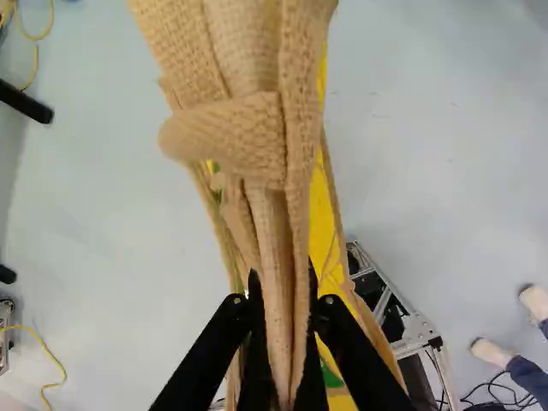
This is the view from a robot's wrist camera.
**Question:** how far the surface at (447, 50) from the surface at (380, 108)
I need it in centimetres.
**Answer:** Approx. 30.4 cm.

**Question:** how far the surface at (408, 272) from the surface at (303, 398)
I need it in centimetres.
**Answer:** Approx. 105.0 cm.

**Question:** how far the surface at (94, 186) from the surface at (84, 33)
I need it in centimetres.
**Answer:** Approx. 58.3 cm.

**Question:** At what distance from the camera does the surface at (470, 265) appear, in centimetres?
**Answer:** Approx. 92.0 cm.

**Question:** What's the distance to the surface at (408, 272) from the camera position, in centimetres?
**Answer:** Approx. 93.7 cm.

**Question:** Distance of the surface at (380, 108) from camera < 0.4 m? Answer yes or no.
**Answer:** No.

